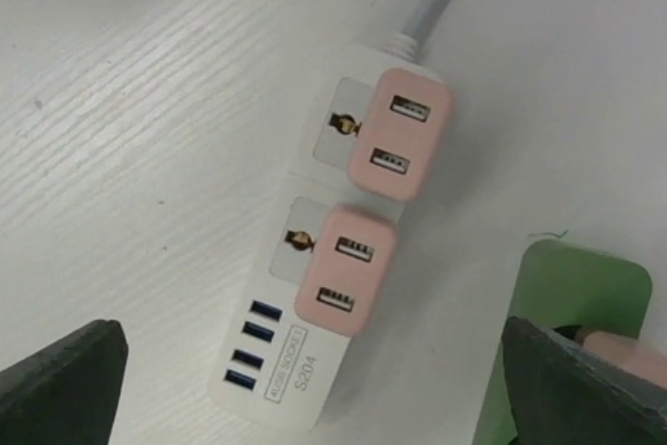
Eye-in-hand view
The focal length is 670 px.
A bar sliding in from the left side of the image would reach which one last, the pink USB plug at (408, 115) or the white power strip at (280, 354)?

the pink USB plug

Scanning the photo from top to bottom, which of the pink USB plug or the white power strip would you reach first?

the pink USB plug

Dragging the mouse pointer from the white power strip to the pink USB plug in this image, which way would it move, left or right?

right

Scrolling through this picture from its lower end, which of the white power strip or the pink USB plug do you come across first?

the white power strip

